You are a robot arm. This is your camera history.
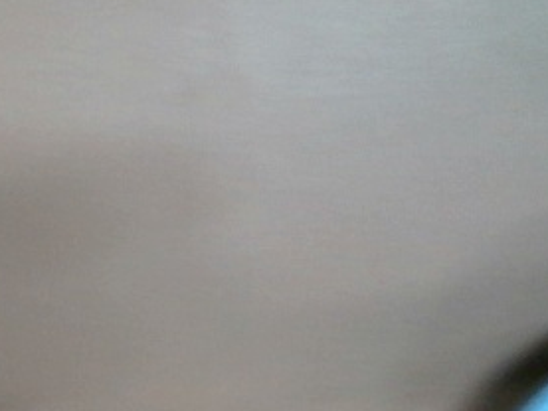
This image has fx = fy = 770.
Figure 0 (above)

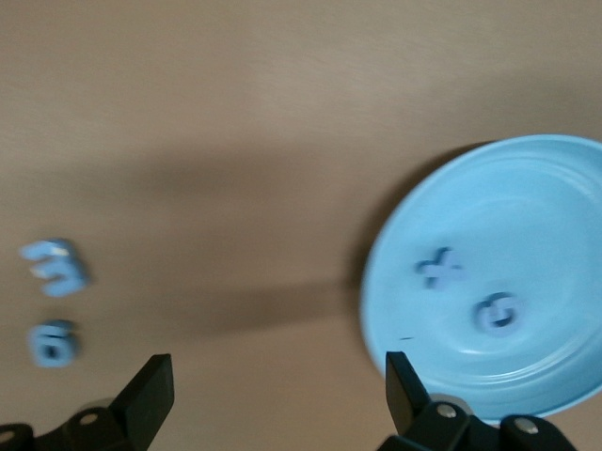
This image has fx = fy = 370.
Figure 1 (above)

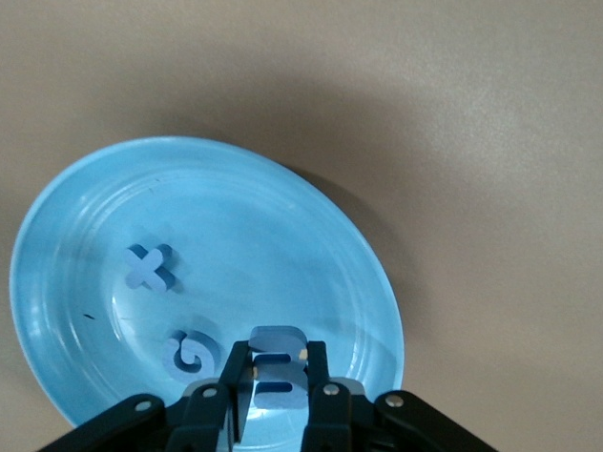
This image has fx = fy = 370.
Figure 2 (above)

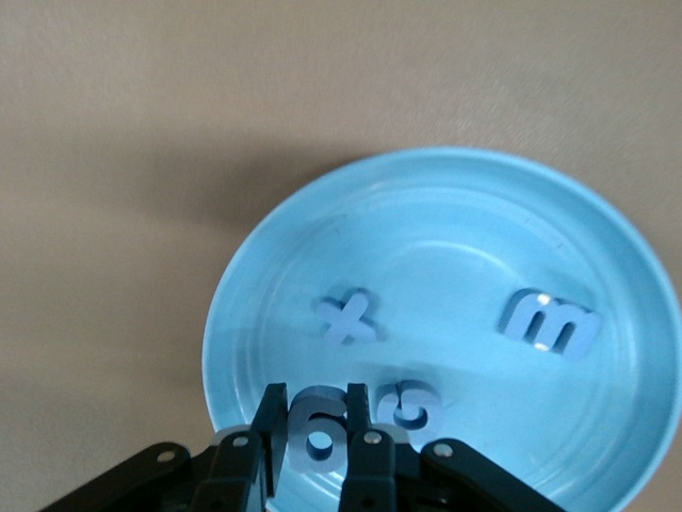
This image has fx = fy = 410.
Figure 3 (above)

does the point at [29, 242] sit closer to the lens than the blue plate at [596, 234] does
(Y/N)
N
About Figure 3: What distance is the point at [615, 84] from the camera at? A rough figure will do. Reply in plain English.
The estimated depth of the point at [615, 84] from the camera is 16 centimeters.
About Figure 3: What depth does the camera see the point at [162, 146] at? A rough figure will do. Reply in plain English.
The depth of the point at [162, 146] is 18 centimeters.
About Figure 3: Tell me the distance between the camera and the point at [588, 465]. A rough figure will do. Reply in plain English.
The camera is separated from the point at [588, 465] by 18 centimeters.
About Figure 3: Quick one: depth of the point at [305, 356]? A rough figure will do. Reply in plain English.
As far as I can tell, the point at [305, 356] is 20 centimeters from the camera.
